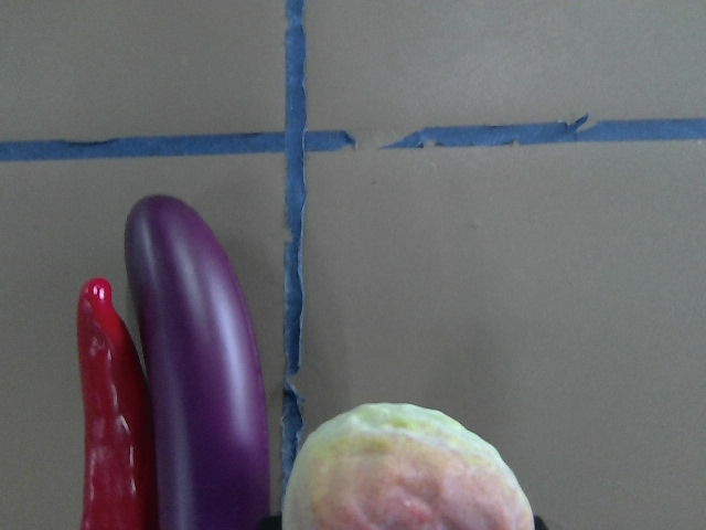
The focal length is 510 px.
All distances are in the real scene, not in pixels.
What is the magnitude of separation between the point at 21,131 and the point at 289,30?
138 millimetres

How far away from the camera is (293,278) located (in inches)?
8.96

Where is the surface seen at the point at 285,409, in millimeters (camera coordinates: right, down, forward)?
(-30, 62, 218)

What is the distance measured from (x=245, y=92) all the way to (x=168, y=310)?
11.5cm

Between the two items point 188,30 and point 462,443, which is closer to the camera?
point 462,443

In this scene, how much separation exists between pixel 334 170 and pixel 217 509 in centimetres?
14.6

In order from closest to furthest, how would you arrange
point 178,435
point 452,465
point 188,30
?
point 452,465 < point 178,435 < point 188,30

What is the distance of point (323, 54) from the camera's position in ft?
0.805

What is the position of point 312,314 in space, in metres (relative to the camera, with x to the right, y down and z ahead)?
(-0.018, 0.022, 0.225)

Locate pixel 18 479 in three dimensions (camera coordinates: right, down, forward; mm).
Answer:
(-144, 93, 217)

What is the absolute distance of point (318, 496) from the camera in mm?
138

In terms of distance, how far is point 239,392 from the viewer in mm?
185

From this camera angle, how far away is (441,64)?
24.2 cm

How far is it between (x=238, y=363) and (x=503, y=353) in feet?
0.365

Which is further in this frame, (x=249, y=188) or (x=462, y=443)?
(x=249, y=188)

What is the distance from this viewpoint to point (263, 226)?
0.761 ft

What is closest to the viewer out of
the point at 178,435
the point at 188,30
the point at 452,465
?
the point at 452,465

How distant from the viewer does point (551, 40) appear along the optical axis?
243 millimetres

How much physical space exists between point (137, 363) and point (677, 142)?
25.3 cm

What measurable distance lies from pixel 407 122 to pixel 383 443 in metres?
0.152

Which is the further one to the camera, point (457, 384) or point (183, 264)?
point (457, 384)

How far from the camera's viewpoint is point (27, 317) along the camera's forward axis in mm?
229

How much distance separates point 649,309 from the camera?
0.723 feet
